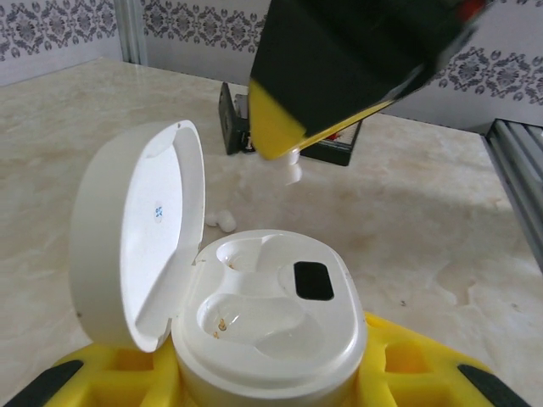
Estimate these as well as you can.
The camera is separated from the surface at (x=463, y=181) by 39 cm.
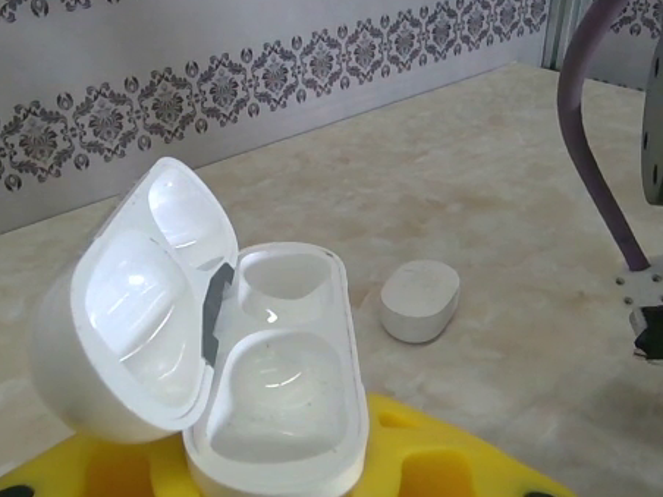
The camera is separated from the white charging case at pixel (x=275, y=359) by 8 cm.
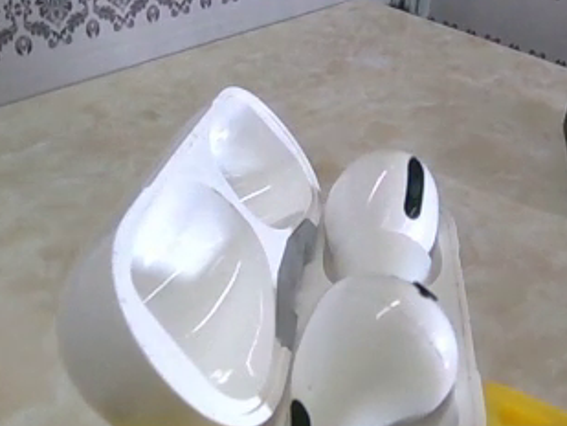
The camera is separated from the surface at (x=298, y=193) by 10 cm.
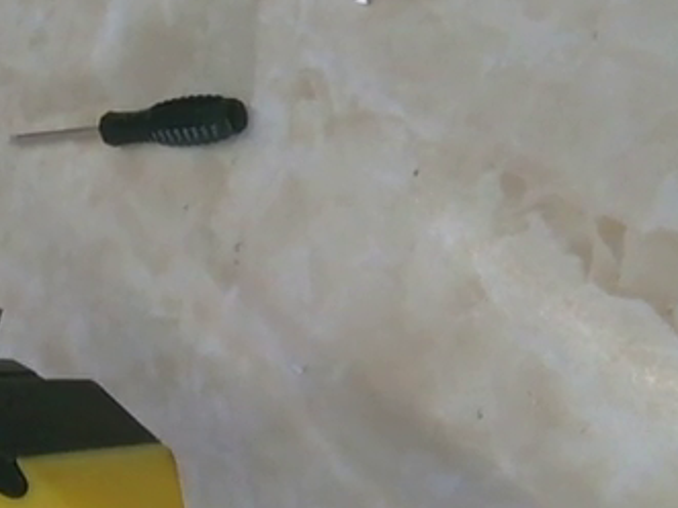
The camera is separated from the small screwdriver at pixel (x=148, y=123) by 34 cm.
